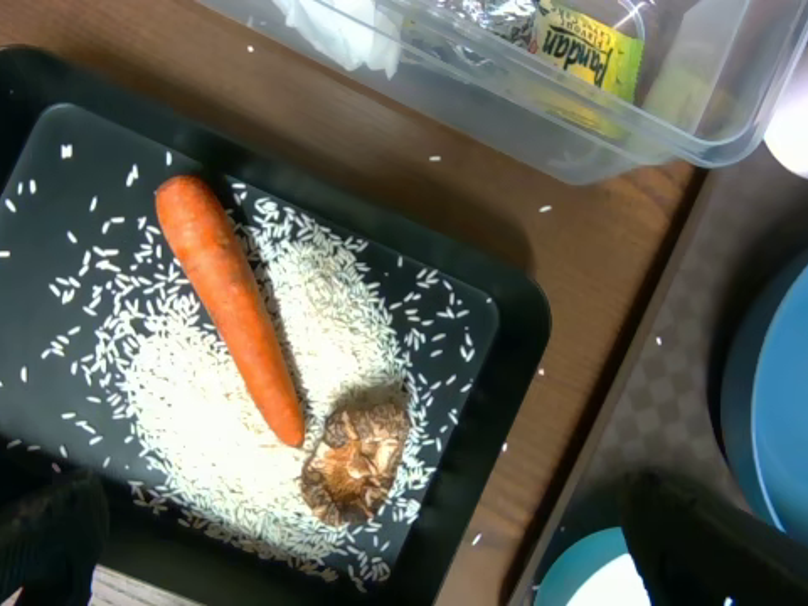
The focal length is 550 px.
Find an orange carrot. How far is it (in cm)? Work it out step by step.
Pixel: (196, 221)
Opposite edges: (170, 179), (304, 426)
Span in pixels = √((304 − 170)² + (426 − 179)²) = 281 px
Actual span ≈ 12.8 cm
Distance from the camera = focal length × actual span ÷ span in pixels = 550 × 12.8 ÷ 281 = 25.1 cm
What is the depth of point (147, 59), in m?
0.268
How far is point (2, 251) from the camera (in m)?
0.258
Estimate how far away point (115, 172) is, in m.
0.263
